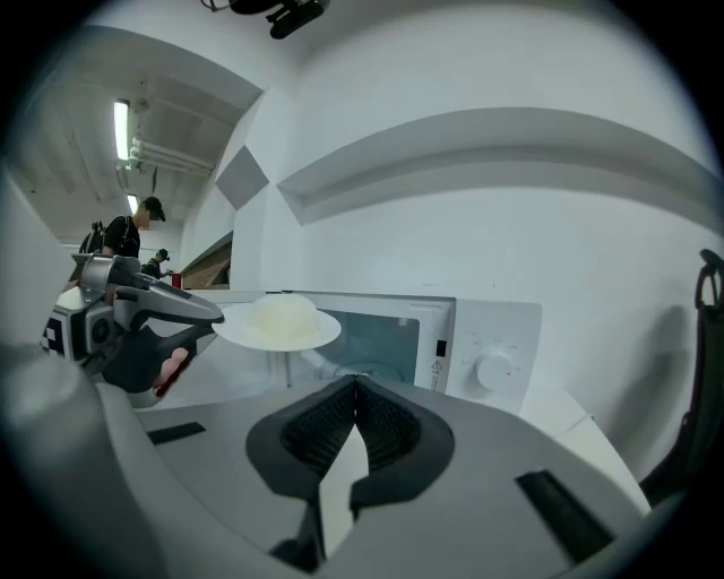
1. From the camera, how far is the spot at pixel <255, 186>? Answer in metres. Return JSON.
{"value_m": 0.65}
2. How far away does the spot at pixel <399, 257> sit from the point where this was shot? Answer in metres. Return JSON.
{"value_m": 0.52}
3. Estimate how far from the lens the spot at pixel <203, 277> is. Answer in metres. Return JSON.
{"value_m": 1.88}
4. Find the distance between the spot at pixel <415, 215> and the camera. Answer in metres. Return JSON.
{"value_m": 0.49}
